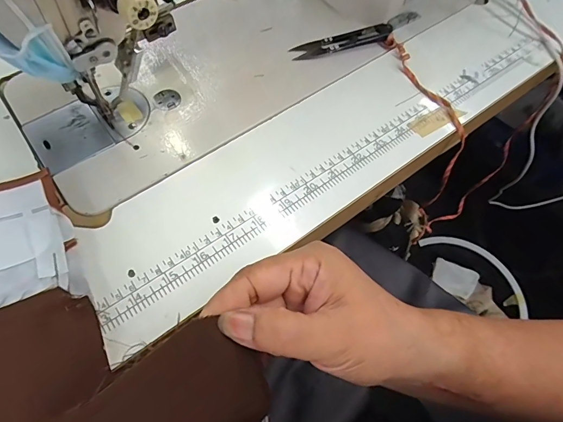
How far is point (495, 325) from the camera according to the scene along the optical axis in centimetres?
24.7

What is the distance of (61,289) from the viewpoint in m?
0.26

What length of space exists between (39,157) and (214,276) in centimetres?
17.9

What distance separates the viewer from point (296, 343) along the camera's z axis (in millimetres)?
188

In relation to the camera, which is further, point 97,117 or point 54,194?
point 97,117

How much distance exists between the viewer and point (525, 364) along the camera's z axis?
0.764ft

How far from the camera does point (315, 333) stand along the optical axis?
191mm

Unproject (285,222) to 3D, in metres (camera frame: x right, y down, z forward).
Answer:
(0.003, 0.008, 0.296)

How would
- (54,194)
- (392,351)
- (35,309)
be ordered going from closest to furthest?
(392,351)
(35,309)
(54,194)

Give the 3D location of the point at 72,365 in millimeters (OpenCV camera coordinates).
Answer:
(-126, 93, 236)

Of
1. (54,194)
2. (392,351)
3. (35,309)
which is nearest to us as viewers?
(392,351)

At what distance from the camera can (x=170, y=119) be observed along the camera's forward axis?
34.2 centimetres

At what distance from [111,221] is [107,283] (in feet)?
0.16

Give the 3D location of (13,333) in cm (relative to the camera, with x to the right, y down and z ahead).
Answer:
(-16.4, 7.5, 23.9)

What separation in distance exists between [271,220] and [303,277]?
0.10 m

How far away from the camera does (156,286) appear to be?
0.886 ft

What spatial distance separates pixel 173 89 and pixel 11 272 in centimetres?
19.7

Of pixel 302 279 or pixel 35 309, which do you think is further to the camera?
pixel 35 309

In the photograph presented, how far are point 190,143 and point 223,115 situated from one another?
42mm

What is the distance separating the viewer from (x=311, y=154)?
1.072ft

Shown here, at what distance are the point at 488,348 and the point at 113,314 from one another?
233mm

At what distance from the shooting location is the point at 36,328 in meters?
0.24

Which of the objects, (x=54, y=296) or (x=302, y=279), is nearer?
(x=302, y=279)
